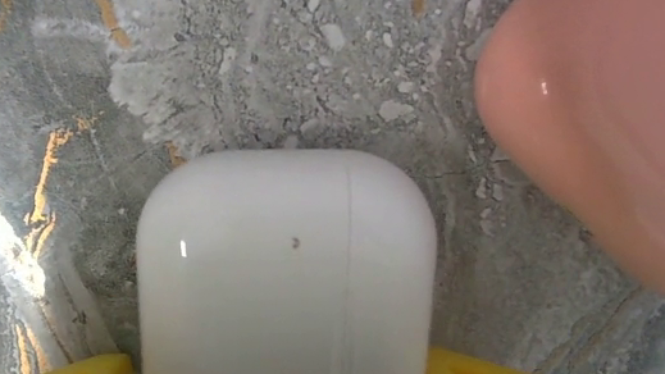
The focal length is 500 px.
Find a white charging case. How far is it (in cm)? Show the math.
Location: (287, 260)
Edges: (141, 320), (429, 320)
Size in pixels = 429 - 141 = 288 px
True size ≈ 4.2 cm
Distance = focal length * true size / size in pixels = 500 * 4.2 / 288 = 7.3 cm
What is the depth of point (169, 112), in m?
0.082
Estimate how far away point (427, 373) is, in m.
0.078
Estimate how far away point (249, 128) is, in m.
0.083
